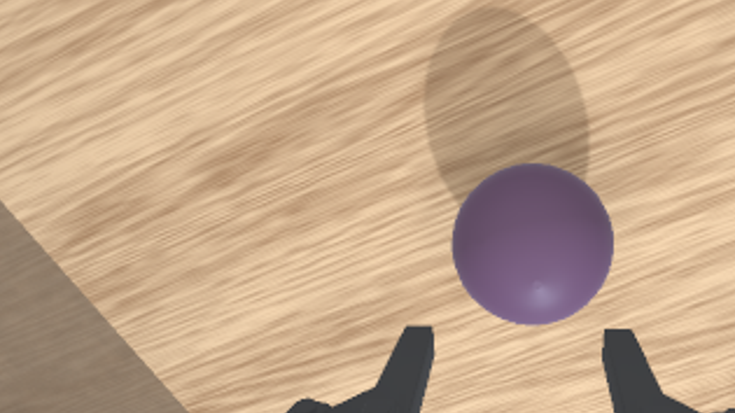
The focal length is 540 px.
| the spot at pixel 635,40 distance from viewpoint | 21 centimeters. |
| lens-to-spot at pixel 204,75 distance | 26 centimeters. |
| nearer item, the ball seen at 533,243 vs the spot at pixel 439,262 | The ball seen at 533,243. |
| the spot at pixel 628,318 distance from lens | 25 centimeters. |
| nearest to cam (the spot at pixel 491,351|the spot at pixel 8,360) | The spot at pixel 491,351. |
| the spot at pixel 59,101 depth | 28 centimeters. |
